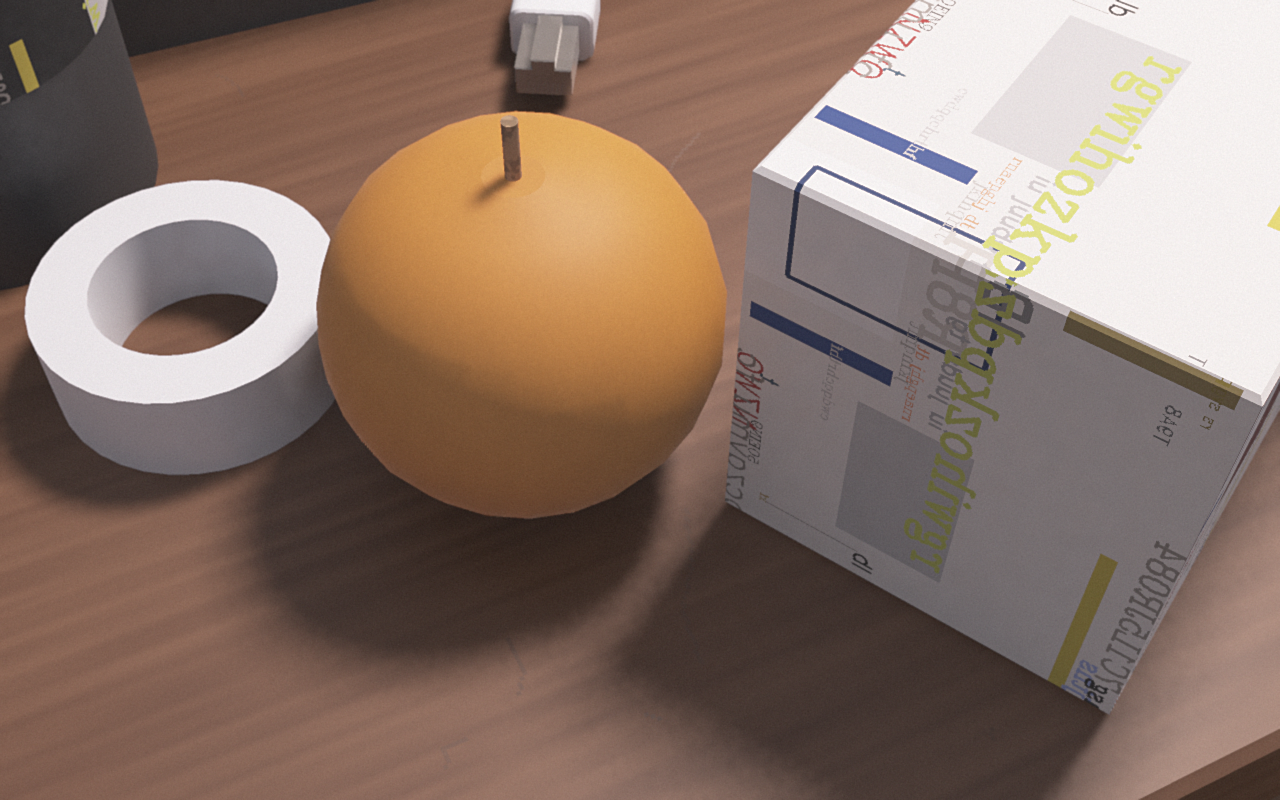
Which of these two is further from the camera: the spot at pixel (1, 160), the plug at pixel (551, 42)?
the plug at pixel (551, 42)
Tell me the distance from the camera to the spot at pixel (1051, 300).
188 mm
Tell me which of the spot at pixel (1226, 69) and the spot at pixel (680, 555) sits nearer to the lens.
the spot at pixel (1226, 69)
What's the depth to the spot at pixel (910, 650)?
243 mm
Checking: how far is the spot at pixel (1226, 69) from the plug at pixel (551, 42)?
146 mm
